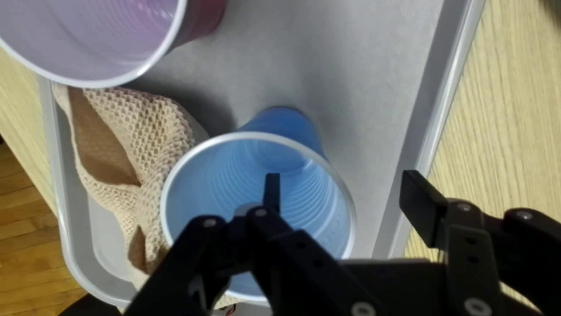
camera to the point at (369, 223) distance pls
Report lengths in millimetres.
About 278 mm from the camera.
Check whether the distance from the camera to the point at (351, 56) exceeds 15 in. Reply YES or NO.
NO.
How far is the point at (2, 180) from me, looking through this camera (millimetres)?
The depth is 1198 mm.
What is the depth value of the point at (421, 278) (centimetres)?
8.8 cm, roughly.
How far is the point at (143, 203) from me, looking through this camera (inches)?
Depth: 8.5 in.
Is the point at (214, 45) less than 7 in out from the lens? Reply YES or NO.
NO.
